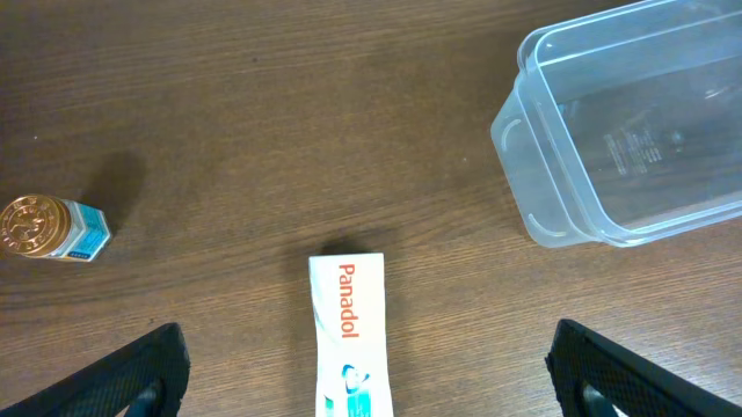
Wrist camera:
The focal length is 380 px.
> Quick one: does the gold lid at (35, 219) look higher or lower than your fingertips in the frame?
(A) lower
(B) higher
B
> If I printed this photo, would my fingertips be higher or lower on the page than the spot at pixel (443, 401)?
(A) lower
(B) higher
B
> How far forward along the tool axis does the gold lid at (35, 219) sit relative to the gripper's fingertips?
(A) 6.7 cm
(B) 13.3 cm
B
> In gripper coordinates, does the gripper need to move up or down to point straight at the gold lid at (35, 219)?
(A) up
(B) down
B
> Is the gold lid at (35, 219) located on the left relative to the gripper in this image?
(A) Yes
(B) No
A
